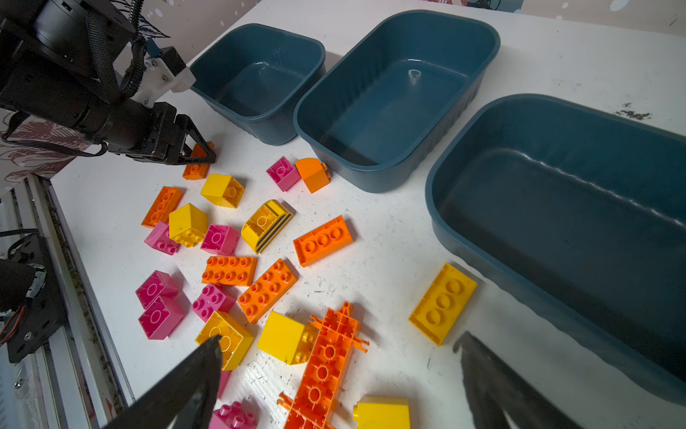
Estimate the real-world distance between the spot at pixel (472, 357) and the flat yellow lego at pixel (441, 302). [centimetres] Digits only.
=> 14.8
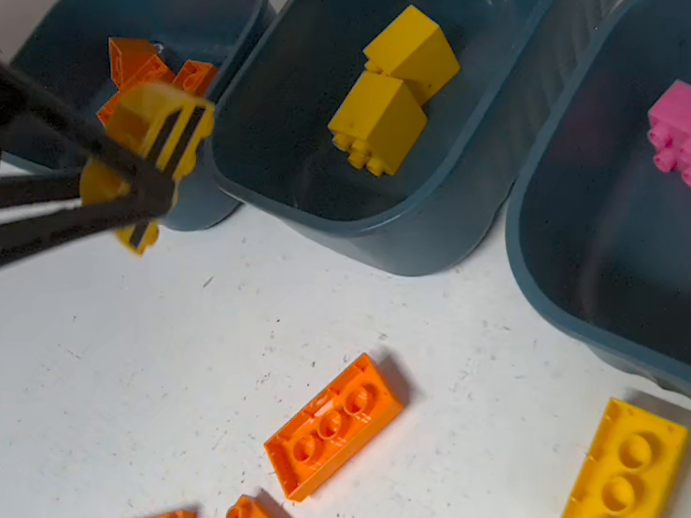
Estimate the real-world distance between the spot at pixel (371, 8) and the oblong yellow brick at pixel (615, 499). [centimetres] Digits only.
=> 31.2
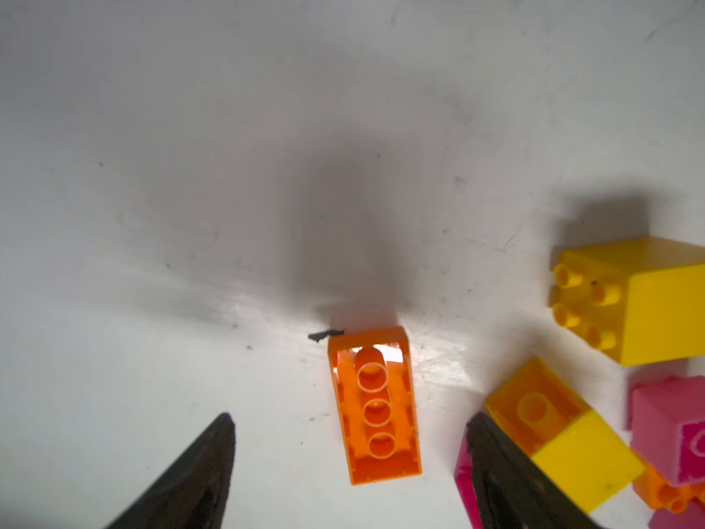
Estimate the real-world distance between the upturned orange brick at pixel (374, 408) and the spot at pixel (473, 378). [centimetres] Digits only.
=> 4.8
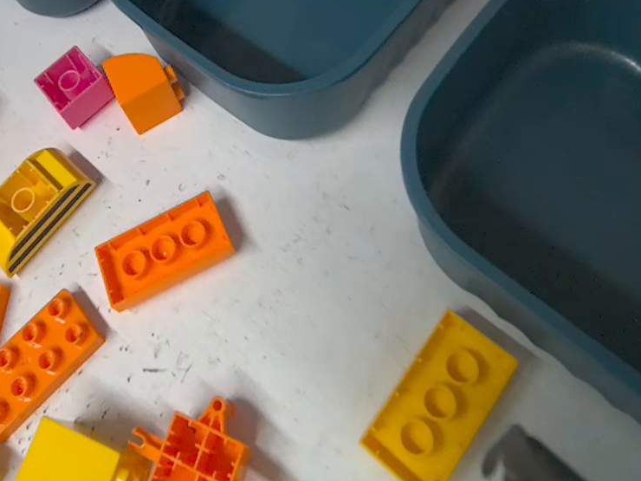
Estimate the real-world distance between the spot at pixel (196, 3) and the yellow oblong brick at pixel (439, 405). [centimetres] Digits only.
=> 24.1
